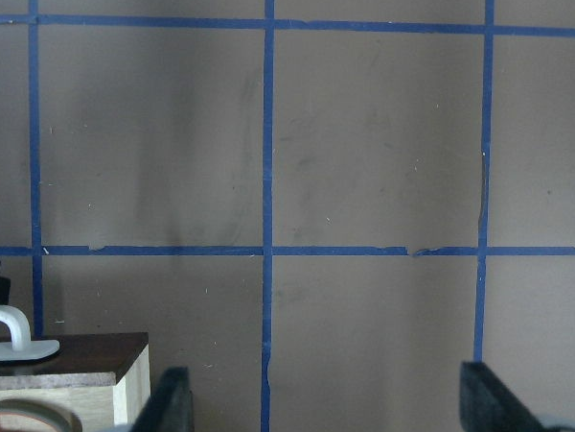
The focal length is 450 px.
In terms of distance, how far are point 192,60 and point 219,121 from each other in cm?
7.0

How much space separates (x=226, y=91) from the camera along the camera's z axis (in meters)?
0.470

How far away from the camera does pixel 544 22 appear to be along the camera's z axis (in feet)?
1.570

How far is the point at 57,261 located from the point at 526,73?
21.51 inches

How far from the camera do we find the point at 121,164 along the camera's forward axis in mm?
470

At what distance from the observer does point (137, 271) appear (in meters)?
0.480

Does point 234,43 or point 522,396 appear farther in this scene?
point 522,396

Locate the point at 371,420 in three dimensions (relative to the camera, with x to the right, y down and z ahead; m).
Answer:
(0.095, 0.232, 0.506)

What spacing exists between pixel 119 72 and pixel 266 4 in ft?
0.558

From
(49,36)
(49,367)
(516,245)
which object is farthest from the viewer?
(516,245)

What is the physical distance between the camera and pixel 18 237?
471 mm

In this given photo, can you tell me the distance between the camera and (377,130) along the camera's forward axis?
480 millimetres

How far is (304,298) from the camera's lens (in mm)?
492

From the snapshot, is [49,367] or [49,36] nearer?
[49,367]

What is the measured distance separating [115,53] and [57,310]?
0.280 m

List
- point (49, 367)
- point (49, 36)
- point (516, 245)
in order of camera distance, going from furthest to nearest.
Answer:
point (516, 245)
point (49, 36)
point (49, 367)

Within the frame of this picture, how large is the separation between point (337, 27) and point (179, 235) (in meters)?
0.278

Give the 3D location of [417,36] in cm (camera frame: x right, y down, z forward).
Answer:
(13.9, -19.2, 47.4)

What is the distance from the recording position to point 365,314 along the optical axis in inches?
19.54

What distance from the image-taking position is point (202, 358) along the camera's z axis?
1.613 ft

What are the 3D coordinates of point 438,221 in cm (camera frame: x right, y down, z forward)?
(16.7, 0.6, 49.1)

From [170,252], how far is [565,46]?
1.594 ft
